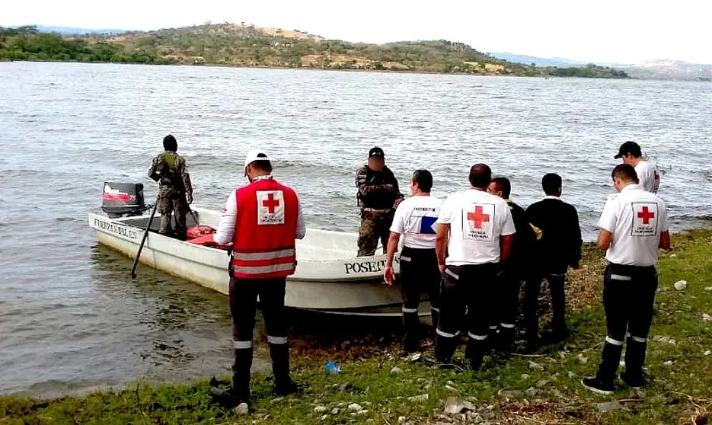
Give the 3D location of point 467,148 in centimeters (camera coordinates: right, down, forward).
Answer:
(550, -316, 3478)

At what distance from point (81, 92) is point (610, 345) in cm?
6648

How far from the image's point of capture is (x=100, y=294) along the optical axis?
1230cm

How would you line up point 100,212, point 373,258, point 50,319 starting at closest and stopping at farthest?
point 373,258
point 50,319
point 100,212

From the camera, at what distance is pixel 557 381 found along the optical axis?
6543 mm

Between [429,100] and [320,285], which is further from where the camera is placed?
[429,100]

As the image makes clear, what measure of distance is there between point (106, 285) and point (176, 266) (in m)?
1.32

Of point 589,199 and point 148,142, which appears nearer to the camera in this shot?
point 589,199

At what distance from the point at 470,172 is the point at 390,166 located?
2119 centimetres

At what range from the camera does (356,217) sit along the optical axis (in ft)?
63.5

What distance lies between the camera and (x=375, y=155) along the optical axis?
8.70 m

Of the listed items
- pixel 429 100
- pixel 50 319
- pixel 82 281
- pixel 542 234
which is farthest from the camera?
pixel 429 100

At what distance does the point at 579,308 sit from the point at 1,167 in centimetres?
2275

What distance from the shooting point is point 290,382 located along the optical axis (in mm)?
6789

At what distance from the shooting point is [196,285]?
40.7 ft

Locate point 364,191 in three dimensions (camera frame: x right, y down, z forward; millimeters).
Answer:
(106, -265, 8961)

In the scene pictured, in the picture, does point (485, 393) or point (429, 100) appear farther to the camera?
point (429, 100)

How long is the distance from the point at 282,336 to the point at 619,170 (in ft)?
11.0

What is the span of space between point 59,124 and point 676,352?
38.6m

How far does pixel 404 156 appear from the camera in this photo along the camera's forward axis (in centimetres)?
3116

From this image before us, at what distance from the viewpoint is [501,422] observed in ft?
18.7

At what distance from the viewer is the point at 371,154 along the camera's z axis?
345 inches

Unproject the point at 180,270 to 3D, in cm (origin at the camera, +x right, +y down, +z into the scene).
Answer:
(-315, 104, 1270)
